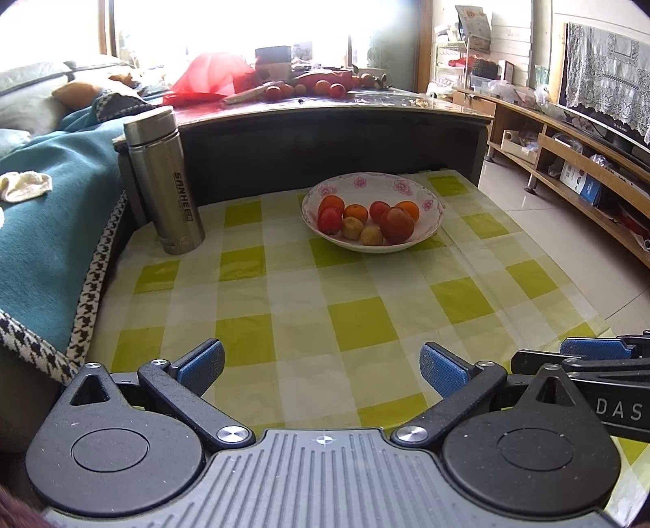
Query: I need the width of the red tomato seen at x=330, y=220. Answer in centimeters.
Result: My estimate is 2.8cm.
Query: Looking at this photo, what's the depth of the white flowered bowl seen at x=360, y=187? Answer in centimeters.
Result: It's roughly 43.8cm from the lens.
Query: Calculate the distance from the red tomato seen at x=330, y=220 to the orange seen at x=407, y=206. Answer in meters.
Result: Best guess: 0.102m.
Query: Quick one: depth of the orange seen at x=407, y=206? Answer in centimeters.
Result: The orange seen at x=407, y=206 sits about 36.7cm away.
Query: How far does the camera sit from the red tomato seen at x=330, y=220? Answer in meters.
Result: 0.347m, roughly.
